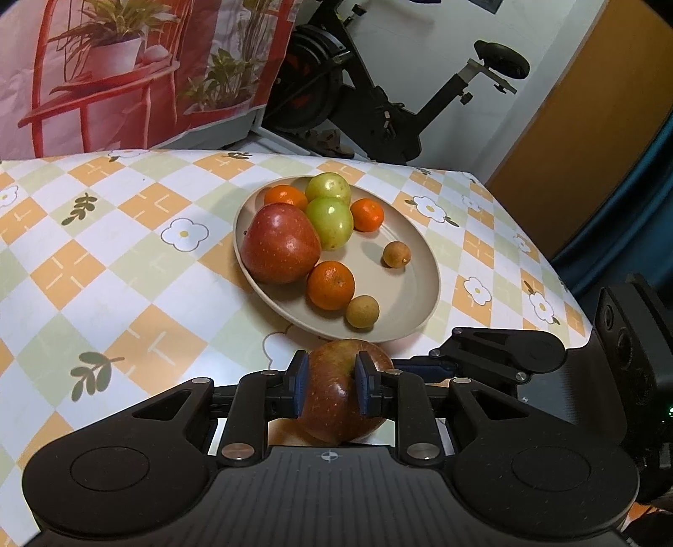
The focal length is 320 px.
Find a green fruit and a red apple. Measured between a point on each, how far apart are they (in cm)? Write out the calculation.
Green fruit: pixel (330, 217), depth: about 26.5 cm
Red apple: pixel (281, 244), depth: about 21.2 cm
Offset in the image plane: about 4.5 cm
Depth offset = 26.5 - 21.2 = 5.3 cm
Straight-line distance = sqrt(offset in the image plane^2 + depth offset^2) = sqrt(4.5^2 + 5.3^2) = 7.0 cm
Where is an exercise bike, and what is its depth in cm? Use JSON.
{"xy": [309, 91], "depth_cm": 110.9}
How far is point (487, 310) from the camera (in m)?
0.331
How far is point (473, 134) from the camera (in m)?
1.201
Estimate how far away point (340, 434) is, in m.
0.154
